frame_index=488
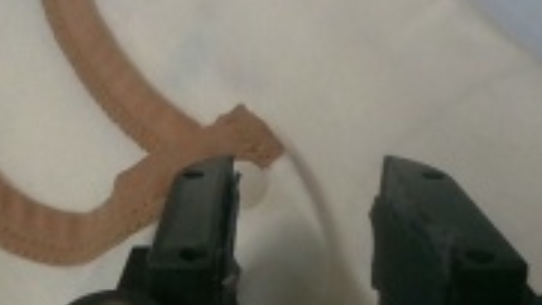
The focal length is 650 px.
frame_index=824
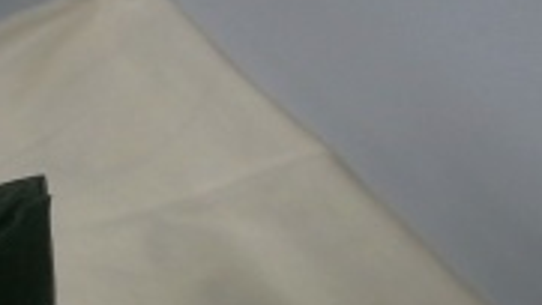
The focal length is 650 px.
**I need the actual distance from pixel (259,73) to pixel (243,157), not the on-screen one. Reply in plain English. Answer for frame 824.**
The segment joining pixel (259,73) and pixel (243,157) has a length of 37 millimetres.

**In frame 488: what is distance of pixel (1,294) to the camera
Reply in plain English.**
The camera is separated from pixel (1,294) by 128 millimetres.

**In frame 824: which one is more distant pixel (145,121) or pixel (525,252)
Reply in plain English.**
Of the pair pixel (145,121) and pixel (525,252), the one farther out is pixel (145,121).

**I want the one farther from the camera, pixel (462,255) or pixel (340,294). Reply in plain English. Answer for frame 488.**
Measured from the camera, the farther of pixel (462,255) and pixel (340,294) is pixel (340,294).

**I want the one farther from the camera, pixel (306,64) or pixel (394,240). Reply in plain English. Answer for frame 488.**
As for pixel (306,64) and pixel (394,240), the farther away is pixel (306,64).

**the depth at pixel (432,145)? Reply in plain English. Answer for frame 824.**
Relative to the camera, pixel (432,145) sits at a depth of 202 millimetres.

